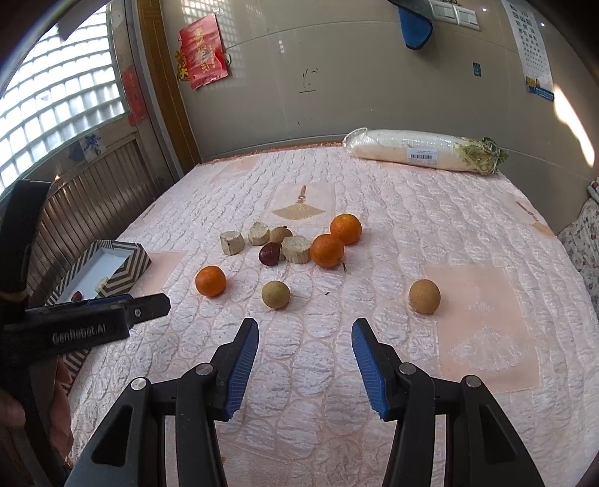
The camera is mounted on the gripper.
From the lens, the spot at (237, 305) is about 213 mm away.
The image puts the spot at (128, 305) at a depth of 124 mm.
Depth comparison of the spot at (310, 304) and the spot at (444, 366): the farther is the spot at (310, 304).
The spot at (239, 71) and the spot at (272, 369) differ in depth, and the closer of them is the spot at (272, 369).
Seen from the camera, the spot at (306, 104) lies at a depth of 600 mm.
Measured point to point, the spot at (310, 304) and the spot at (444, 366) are 124 mm apart.
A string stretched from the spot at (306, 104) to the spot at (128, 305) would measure 729 mm.
